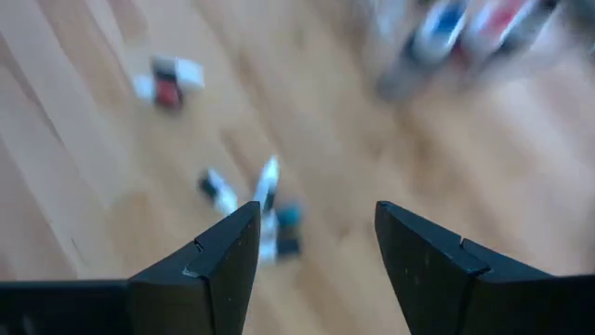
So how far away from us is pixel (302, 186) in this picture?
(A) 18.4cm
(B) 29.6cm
B
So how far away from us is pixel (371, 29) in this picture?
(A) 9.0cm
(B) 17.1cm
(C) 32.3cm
C
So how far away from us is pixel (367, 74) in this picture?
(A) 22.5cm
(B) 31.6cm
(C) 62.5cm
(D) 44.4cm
B
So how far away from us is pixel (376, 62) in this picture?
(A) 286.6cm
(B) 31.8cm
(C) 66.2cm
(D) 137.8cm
B
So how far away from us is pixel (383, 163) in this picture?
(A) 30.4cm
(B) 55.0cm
A
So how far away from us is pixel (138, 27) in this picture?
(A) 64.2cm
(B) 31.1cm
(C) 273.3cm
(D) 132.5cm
B
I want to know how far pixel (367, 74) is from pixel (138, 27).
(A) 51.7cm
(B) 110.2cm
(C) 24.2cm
C
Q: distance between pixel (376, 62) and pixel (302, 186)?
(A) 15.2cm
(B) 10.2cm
A
